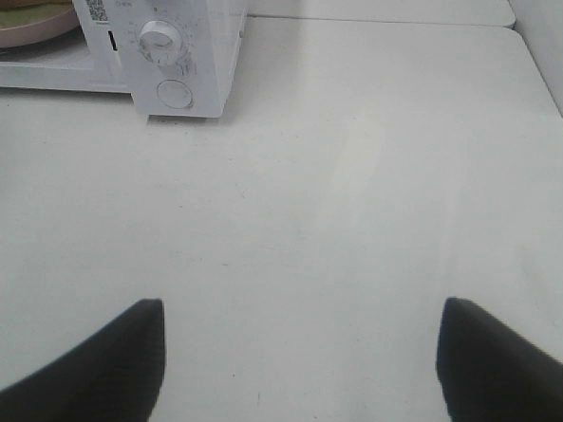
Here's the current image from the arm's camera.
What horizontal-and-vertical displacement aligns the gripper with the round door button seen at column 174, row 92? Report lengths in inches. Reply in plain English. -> Move 4.9 inches to the left and 0.4 inches up to align with the round door button seen at column 174, row 92.
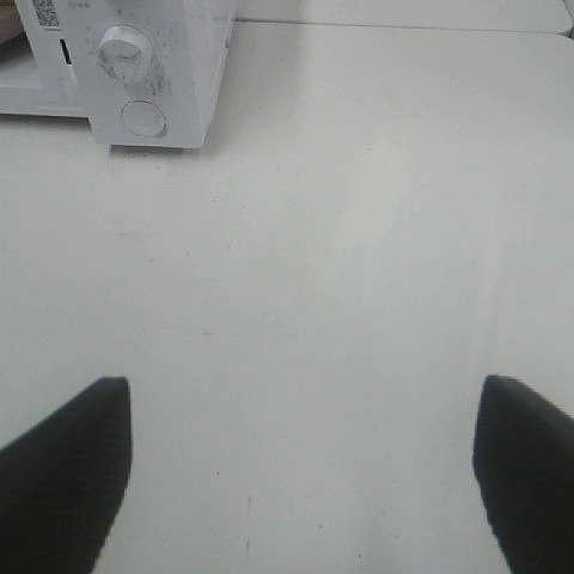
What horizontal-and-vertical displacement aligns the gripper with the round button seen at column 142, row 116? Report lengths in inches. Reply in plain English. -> Move 4.9 inches to the left and 0.4 inches up to align with the round button seen at column 142, row 116.
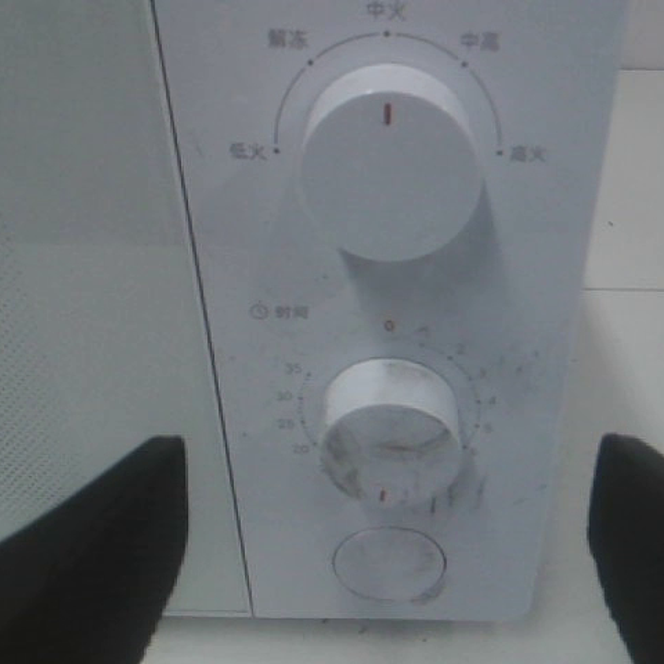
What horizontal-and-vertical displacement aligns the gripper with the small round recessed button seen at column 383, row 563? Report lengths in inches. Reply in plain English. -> Move 0.0 inches to the left and 3.2 inches down to align with the small round recessed button seen at column 383, row 563.
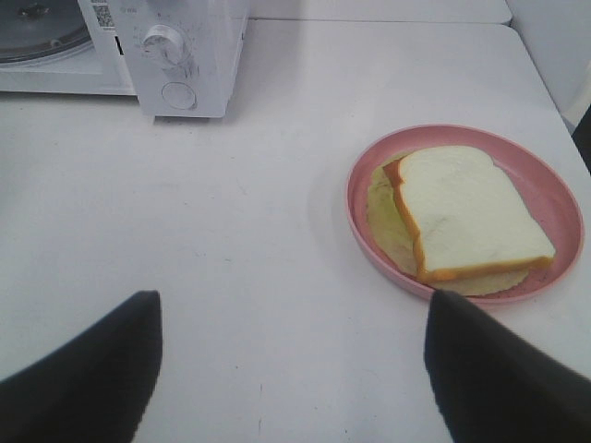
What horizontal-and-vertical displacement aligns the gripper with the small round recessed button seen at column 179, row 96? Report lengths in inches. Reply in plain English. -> Move 4.6 inches to the left and 0.1 inches up to align with the small round recessed button seen at column 179, row 96.
